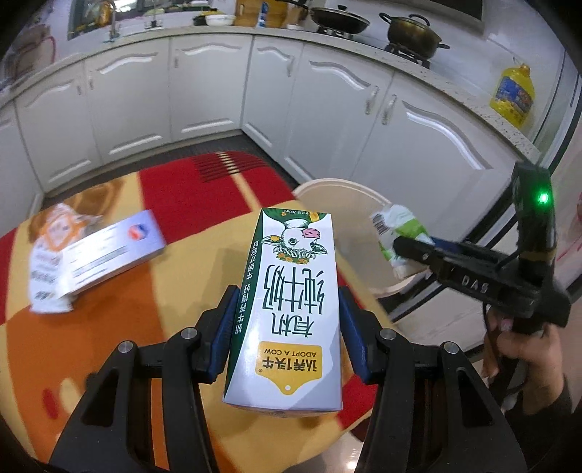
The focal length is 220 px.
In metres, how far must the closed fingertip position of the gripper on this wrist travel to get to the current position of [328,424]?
0.117

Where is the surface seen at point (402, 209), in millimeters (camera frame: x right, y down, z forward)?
(116, -30, 206)

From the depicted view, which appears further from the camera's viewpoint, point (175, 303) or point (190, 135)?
point (190, 135)

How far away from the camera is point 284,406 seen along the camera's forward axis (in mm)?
68

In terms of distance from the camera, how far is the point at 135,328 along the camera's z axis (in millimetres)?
149

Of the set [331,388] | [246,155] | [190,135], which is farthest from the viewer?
[190,135]

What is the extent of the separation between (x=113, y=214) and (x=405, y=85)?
73.2 cm

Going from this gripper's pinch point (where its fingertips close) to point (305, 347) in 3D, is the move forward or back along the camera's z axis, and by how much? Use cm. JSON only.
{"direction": "back", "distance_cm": 4.6}

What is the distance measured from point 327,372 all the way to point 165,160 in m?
1.338

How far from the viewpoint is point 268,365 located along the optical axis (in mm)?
78

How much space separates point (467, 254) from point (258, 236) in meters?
0.204

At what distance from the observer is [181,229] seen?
221 millimetres

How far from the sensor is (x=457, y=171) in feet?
1.501

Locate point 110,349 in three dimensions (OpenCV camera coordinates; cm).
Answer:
(-15.3, 9.5, 12.9)

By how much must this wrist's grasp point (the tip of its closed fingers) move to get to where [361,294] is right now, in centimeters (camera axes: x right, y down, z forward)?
(7.6, 2.3, 8.8)

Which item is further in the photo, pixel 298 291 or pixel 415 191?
pixel 415 191

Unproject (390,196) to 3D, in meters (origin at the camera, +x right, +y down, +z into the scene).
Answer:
(0.339, -0.139, 0.684)

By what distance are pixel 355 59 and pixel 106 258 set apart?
82.2 cm

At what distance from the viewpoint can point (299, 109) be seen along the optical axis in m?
0.862

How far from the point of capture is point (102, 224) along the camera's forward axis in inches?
7.89

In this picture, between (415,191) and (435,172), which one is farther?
(415,191)

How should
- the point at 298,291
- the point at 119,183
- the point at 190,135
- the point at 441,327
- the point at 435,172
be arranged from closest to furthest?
the point at 298,291, the point at 119,183, the point at 435,172, the point at 441,327, the point at 190,135

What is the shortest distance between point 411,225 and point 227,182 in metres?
0.227

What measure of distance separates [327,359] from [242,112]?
1477 millimetres

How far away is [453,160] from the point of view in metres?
0.455

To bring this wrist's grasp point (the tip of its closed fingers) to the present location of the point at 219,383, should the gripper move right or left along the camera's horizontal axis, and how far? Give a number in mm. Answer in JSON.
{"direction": "left", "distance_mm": 52}

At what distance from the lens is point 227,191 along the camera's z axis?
27.0 centimetres
